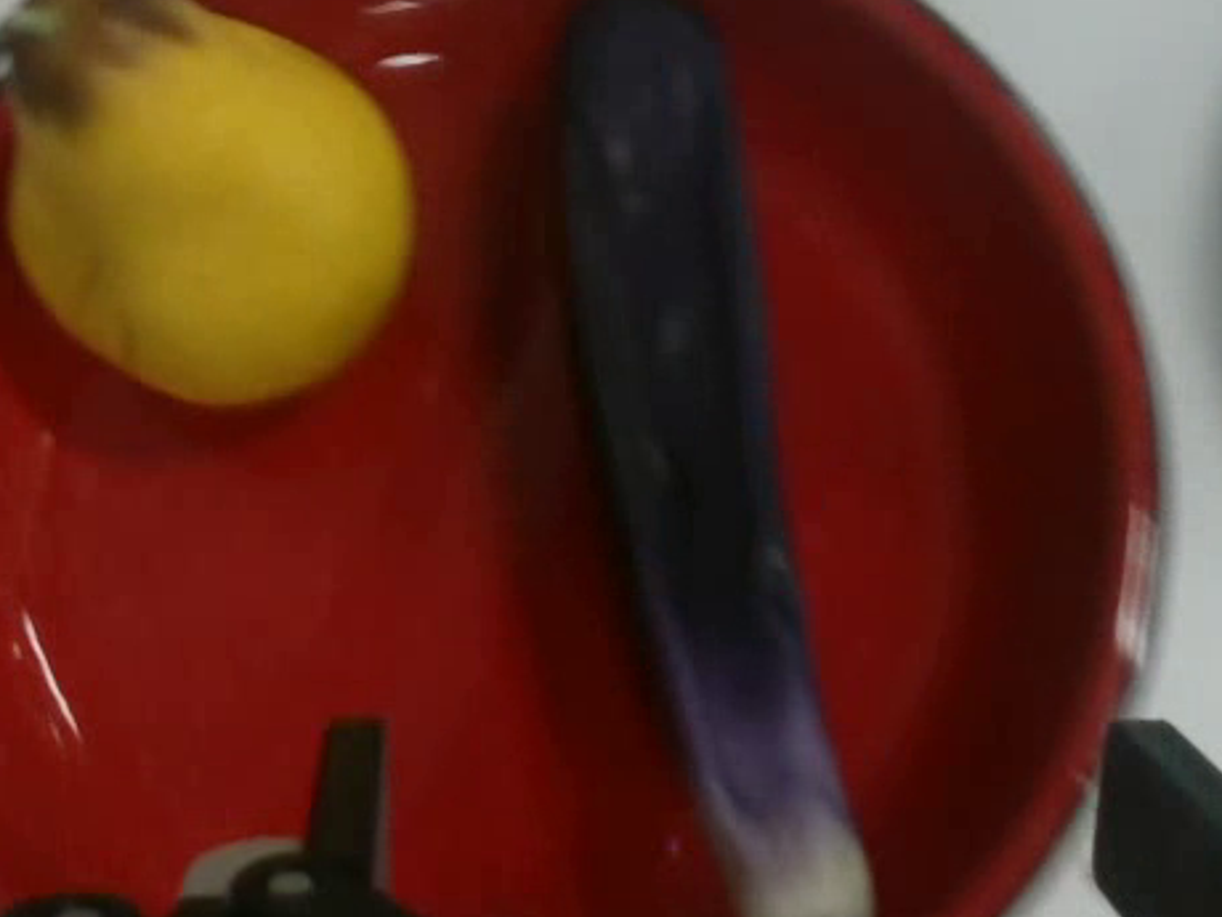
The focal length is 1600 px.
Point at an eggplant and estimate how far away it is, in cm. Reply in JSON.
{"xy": [692, 400], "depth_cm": 31.3}
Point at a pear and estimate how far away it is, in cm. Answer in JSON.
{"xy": [211, 205], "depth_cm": 28.1}
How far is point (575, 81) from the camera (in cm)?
33.2
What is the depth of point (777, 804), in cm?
29.1
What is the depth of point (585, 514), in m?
0.322
